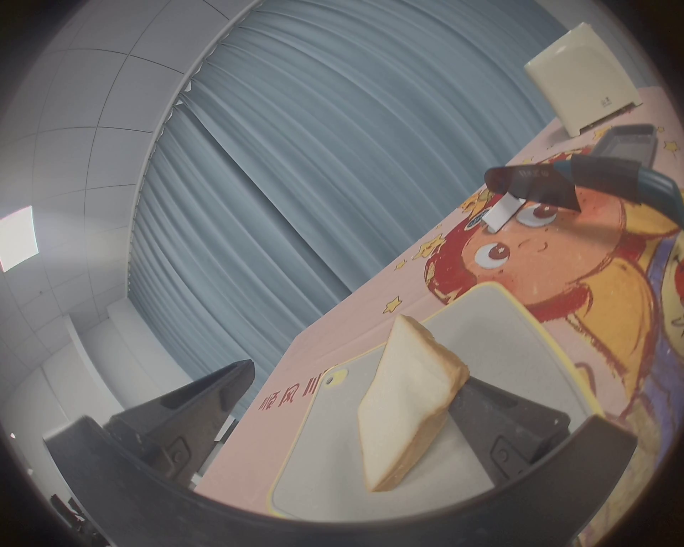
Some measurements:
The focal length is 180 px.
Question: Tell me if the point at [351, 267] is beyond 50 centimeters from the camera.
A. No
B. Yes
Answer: B

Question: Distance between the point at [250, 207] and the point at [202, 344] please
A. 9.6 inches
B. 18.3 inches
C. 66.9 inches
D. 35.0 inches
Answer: C

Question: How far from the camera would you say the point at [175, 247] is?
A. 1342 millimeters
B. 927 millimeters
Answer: A

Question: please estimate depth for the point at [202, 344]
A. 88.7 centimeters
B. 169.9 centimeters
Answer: B

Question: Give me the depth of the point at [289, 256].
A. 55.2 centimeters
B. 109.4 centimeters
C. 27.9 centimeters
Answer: B

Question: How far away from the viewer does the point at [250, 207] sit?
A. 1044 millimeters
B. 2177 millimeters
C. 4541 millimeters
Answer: A

